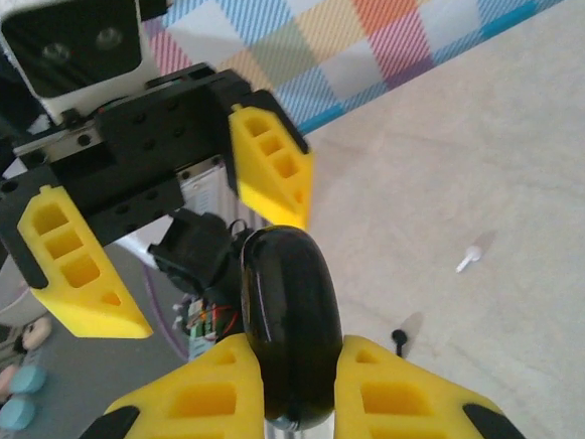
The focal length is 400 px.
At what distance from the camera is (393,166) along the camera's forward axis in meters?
0.546

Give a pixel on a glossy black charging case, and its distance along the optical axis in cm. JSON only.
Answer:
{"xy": [290, 324], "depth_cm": 8.0}

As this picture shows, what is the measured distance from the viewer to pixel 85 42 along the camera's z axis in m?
0.129

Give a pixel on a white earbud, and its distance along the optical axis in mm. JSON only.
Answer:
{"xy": [468, 259], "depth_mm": 410}

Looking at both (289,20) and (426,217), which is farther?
(289,20)

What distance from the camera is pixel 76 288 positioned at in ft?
0.444

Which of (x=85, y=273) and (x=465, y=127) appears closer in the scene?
(x=85, y=273)

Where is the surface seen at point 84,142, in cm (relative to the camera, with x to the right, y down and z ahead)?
(-9.0, -3.3, 16.9)

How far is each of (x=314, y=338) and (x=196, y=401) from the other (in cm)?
2.5

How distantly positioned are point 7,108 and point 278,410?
8.82 inches

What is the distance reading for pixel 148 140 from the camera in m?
0.180

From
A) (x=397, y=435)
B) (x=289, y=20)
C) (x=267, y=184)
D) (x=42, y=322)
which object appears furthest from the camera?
(x=42, y=322)

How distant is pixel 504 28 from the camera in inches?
25.84

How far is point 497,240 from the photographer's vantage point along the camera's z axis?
41.4 cm

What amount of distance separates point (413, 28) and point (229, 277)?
1.615ft

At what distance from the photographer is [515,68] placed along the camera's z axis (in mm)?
540

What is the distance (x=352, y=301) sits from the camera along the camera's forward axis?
1.497 feet

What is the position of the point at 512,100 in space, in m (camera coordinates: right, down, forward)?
(0.287, -0.156, 0.511)

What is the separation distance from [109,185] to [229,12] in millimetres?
494
